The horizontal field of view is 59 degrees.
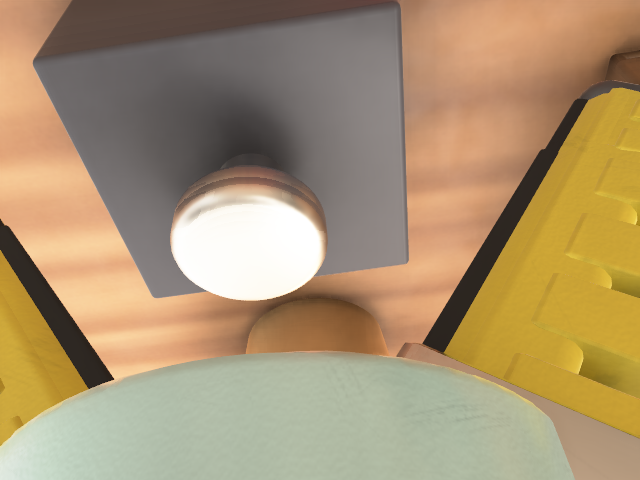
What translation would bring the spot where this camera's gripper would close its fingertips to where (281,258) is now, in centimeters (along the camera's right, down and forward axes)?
(-0.2, 1.5, 2.7)

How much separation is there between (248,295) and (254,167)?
0.04 m

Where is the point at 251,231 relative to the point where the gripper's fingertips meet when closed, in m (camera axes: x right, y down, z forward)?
(-0.009, 0.008, 0.020)

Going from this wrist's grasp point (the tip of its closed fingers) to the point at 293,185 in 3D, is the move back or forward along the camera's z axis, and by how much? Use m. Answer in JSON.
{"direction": "forward", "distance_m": 0.020}

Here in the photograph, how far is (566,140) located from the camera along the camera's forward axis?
94 mm

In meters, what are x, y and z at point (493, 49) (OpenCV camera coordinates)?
(0.063, -0.069, 0.206)

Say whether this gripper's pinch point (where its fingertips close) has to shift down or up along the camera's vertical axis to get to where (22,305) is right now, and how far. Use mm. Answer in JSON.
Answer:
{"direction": "down", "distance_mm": 19}

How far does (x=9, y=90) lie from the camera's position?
20.5 cm

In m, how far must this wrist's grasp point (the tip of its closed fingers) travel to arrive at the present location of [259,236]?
0.02

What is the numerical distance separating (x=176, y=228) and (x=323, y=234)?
0.118ft

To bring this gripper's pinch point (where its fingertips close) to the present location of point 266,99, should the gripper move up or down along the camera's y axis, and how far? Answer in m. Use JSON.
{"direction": "up", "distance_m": 0.026}

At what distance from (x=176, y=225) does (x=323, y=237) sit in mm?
36

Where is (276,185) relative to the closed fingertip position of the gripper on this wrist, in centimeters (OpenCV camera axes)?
(-0.2, -0.3, 1.6)

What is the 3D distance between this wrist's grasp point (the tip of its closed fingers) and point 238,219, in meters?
0.02

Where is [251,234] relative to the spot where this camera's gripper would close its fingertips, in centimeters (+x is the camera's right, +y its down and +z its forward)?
(-0.9, 0.8, 2.1)

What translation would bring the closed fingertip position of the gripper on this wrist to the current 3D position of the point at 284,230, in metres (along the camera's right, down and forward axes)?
(-0.001, 0.007, 0.021)

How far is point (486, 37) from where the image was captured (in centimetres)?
20.2

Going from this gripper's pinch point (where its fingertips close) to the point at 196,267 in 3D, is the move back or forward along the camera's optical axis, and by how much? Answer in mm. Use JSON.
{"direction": "forward", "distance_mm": 27}

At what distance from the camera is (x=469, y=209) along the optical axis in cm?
25.9

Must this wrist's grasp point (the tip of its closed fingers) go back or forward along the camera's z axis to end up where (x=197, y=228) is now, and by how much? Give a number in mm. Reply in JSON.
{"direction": "forward", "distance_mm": 18}
